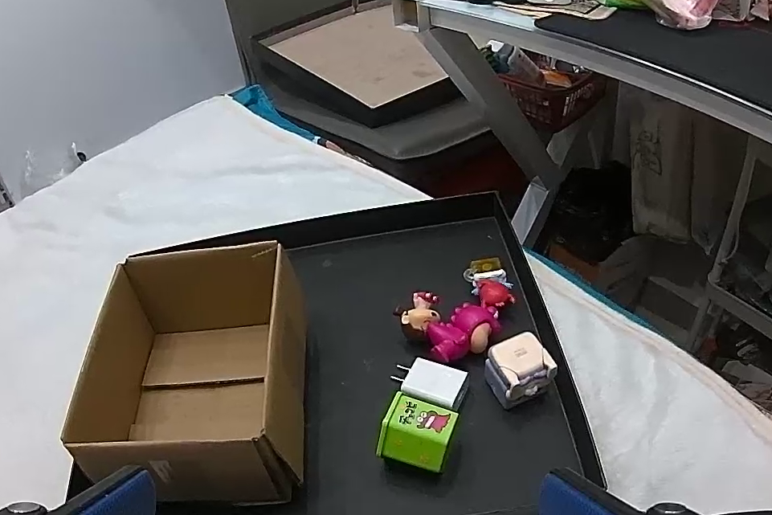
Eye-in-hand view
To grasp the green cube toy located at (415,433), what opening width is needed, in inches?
1.9 in

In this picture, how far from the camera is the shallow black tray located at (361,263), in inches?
23.4 in

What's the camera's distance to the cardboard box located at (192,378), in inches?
20.2 in

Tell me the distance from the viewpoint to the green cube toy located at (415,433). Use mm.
404 mm

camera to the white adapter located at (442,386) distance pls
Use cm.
45.9 cm

